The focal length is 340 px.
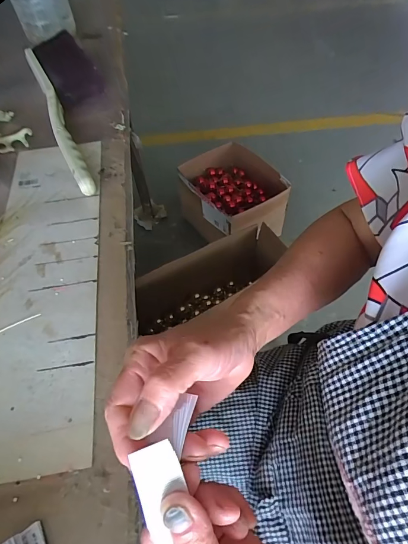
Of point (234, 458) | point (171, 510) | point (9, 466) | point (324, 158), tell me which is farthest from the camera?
point (324, 158)

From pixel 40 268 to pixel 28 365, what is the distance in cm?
10.7

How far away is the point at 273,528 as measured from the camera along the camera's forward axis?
299 mm

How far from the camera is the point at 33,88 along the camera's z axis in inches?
21.40

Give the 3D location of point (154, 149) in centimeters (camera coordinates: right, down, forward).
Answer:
(-23.1, -57.1, 156.7)

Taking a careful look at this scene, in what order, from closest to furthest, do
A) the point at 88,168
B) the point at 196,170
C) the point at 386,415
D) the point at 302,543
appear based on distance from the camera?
the point at 386,415 → the point at 302,543 → the point at 88,168 → the point at 196,170

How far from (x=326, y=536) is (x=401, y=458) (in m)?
0.163

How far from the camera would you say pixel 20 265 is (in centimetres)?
36.0

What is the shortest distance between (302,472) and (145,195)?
1178mm

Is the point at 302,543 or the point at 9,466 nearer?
the point at 9,466

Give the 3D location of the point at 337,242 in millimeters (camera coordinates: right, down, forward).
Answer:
(128, -29, 323)

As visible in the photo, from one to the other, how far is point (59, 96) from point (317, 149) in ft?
4.357

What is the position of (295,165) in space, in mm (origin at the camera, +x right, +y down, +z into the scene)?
(416, -487, 1539)

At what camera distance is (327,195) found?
1452mm

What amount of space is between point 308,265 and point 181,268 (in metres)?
0.628

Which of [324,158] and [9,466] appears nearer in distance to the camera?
[9,466]

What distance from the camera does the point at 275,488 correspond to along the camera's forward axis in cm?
31.0

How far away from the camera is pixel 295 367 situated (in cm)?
37.5

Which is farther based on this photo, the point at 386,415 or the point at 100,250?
the point at 100,250

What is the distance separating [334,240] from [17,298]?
315 millimetres

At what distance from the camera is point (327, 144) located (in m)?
1.588

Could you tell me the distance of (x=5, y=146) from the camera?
1.533 feet

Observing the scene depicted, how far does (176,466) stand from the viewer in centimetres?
17.4
